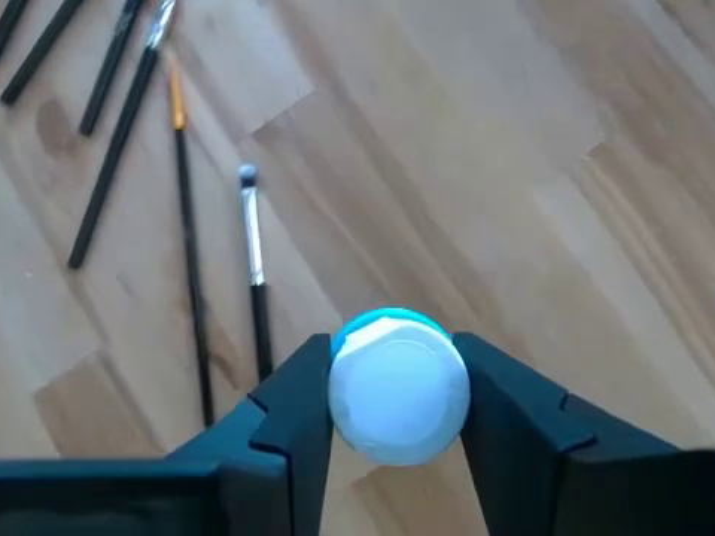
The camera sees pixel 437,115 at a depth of 19.8 centimeters.
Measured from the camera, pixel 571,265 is 18.4 centimeters away.
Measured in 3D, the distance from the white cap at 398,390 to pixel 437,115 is 14.1 centimeters.
